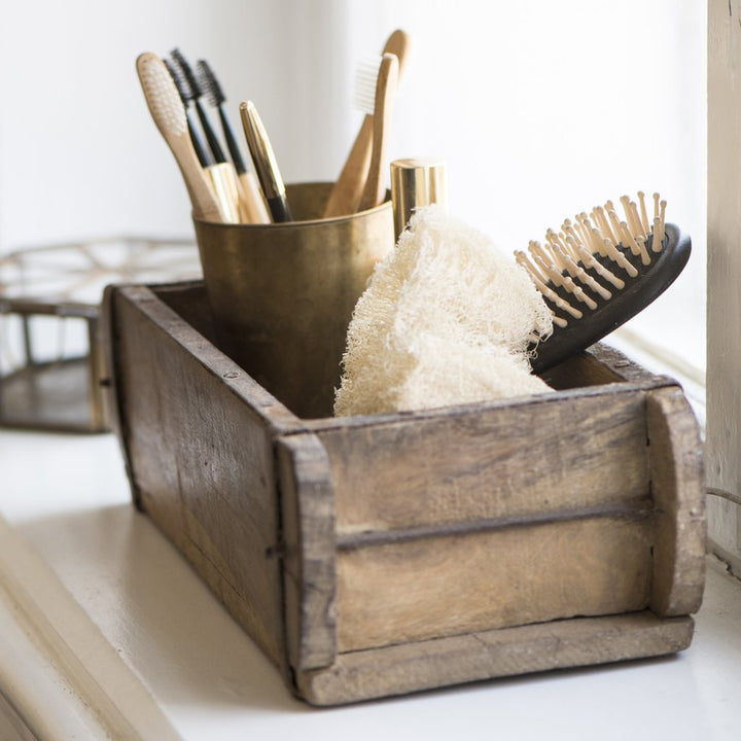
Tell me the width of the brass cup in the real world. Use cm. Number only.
9.0
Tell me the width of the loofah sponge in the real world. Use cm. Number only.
8.8
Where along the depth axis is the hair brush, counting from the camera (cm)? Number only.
72.3
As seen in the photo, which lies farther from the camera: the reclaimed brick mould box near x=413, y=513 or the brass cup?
brass cup
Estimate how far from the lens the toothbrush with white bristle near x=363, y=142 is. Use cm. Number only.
84.3
